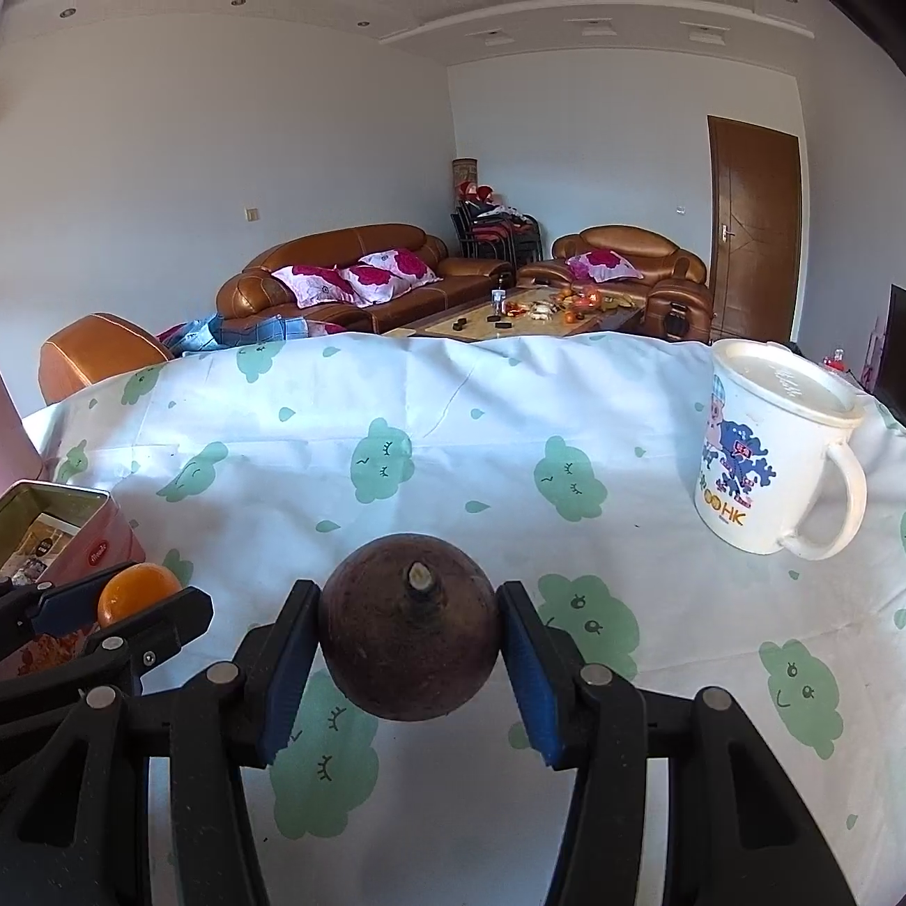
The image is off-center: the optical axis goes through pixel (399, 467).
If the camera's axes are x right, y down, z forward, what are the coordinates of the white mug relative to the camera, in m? 0.167, -0.023, 0.153
